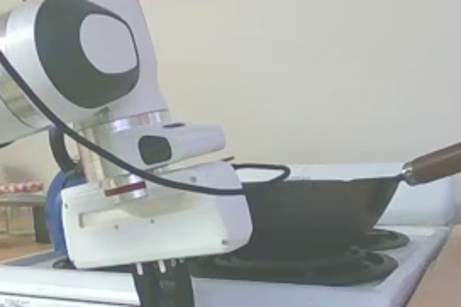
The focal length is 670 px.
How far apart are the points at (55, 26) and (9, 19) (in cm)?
4.1
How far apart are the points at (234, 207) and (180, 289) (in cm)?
10.0
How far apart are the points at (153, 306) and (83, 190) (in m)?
0.124
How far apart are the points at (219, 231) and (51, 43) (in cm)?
19.0
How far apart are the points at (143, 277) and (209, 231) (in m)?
0.099
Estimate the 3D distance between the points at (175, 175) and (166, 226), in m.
0.051
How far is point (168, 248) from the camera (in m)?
0.570
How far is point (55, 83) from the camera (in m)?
0.465
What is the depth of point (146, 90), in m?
0.565
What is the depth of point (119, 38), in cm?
50.5
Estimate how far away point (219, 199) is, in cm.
52.7
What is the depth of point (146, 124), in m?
0.558
